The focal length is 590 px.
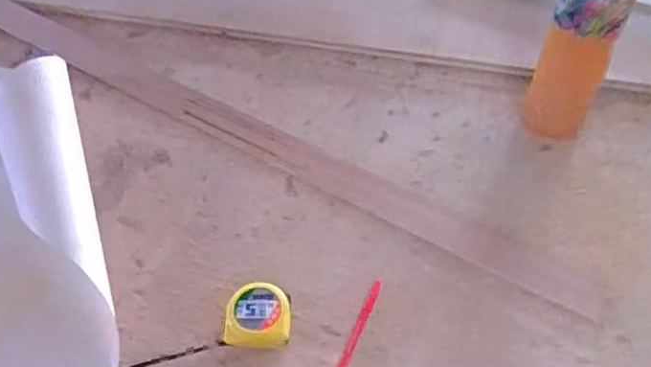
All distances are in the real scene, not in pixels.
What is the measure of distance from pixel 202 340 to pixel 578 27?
534 millimetres

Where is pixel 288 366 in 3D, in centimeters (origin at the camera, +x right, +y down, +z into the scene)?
(-3.7, 18.2, 59.0)

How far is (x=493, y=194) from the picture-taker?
0.75m

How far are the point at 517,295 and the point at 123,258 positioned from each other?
448mm

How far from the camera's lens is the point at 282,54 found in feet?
3.10

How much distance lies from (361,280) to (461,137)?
0.27 metres

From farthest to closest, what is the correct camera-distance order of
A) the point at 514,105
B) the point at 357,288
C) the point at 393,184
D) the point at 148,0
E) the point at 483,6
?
the point at 148,0 → the point at 483,6 → the point at 514,105 → the point at 393,184 → the point at 357,288

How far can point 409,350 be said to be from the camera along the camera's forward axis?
60.9 cm

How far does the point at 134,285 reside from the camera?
2.189 ft

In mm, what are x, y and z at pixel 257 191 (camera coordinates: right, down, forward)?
(-88, 10, 757)

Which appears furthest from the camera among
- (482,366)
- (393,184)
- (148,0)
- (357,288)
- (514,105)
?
(148,0)

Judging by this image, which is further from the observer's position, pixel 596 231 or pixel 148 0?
pixel 148 0

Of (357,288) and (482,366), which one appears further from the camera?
(357,288)

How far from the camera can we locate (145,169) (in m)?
0.80

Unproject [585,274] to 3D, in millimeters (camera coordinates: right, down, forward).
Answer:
(295, 103, 660)

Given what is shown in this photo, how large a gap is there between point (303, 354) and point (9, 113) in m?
0.53

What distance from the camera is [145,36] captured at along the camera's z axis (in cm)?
99.4

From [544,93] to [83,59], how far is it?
716 millimetres

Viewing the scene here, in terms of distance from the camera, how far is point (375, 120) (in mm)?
828

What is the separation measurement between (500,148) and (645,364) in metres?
0.32

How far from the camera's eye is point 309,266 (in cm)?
67.6

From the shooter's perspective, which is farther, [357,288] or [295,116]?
[295,116]

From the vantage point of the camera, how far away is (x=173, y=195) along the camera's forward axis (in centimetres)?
75.8
